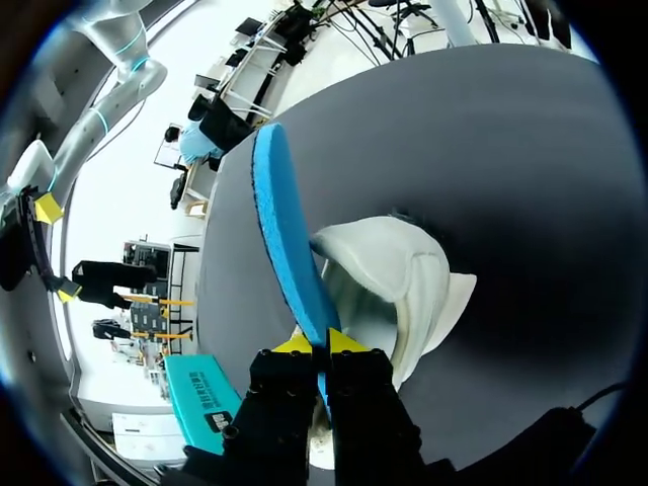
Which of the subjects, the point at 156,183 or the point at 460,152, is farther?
the point at 156,183

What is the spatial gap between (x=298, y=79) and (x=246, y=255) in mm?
2854

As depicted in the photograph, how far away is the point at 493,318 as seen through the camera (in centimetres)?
12.1

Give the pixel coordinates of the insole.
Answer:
(288, 237)

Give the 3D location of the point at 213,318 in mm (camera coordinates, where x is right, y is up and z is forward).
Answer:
(-315, -203, 539)

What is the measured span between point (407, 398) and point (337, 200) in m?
0.235

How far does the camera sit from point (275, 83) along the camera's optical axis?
106.39 inches

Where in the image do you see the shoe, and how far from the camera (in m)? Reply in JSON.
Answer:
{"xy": [408, 293], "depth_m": 0.089}

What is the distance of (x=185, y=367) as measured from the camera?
42.2 centimetres

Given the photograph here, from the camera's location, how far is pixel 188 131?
158.2cm

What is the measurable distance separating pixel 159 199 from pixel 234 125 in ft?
4.742

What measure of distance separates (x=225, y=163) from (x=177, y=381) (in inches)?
28.41

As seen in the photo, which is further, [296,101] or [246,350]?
[296,101]

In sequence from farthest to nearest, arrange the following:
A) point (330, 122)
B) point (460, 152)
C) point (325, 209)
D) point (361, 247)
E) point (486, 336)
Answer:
1. point (330, 122)
2. point (325, 209)
3. point (460, 152)
4. point (486, 336)
5. point (361, 247)

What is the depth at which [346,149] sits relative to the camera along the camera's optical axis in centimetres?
26.2

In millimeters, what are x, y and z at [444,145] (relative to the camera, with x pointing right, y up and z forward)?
(121, 102, 168)

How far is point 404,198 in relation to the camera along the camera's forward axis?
196mm

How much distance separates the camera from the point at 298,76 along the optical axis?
219.1 cm

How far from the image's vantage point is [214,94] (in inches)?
86.65
